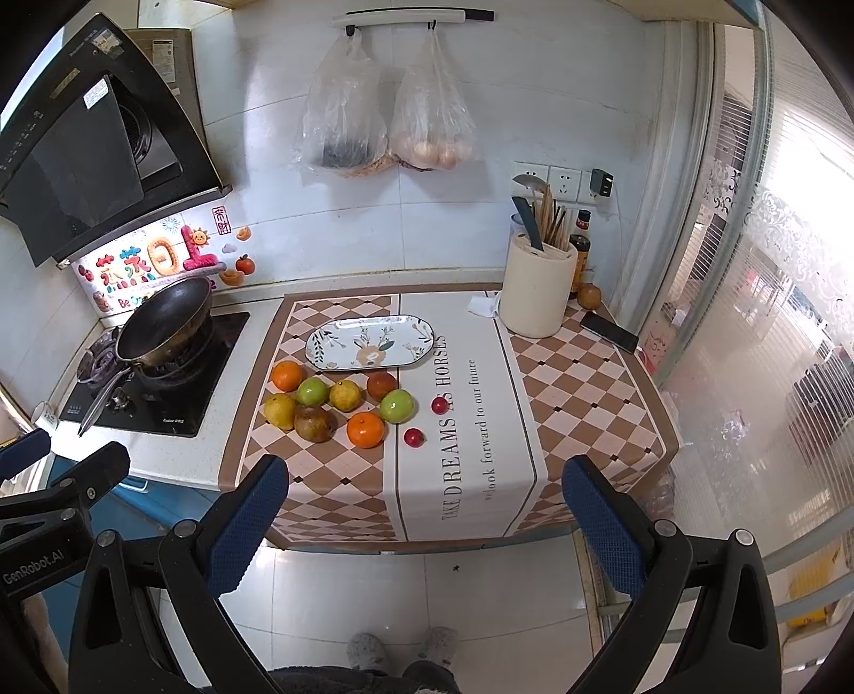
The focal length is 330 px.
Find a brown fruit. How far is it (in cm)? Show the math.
Location: (313, 423)
Endpoints: (312, 442), (315, 406)
Apparent size = sqrt((315 - 312)**2 + (442 - 406)**2) = 36 px
True size ~ 5.9 cm
Distance = focal length * true size / apparent size = 330 * 5.9 / 36 = 54.1 cm
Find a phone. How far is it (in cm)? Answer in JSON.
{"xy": [591, 321], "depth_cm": 73.8}
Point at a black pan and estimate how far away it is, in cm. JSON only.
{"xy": [173, 314], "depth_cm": 69.0}
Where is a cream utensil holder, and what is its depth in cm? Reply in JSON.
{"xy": [538, 278], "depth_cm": 60.7}
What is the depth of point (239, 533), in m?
0.07
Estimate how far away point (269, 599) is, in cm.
90.5
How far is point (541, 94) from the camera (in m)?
0.50
